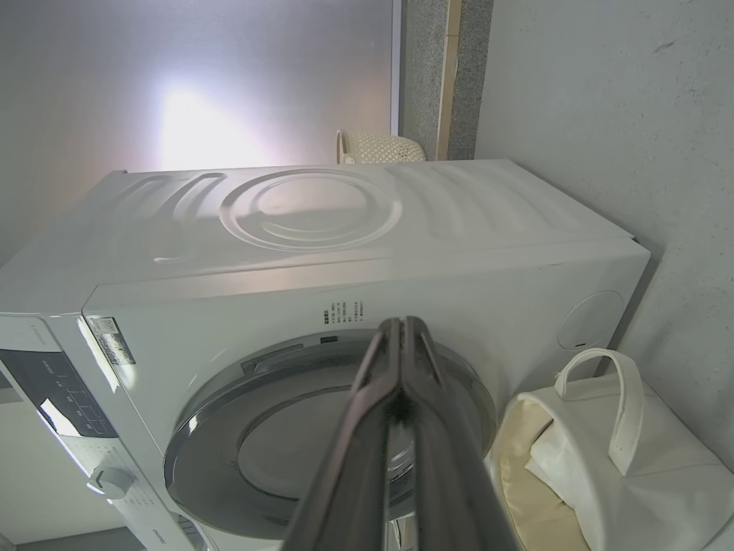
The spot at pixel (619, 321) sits 50.6 centimetres from the camera.
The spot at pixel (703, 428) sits 42.8 centimetres from the camera.
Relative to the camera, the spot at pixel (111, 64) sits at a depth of 100.1 centimetres.
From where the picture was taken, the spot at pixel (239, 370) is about 43.7 centimetres away.
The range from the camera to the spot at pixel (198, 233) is 50.1 centimetres.
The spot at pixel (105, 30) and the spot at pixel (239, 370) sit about 103.1 centimetres from each other.
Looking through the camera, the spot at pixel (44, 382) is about 41.6 centimetres away.
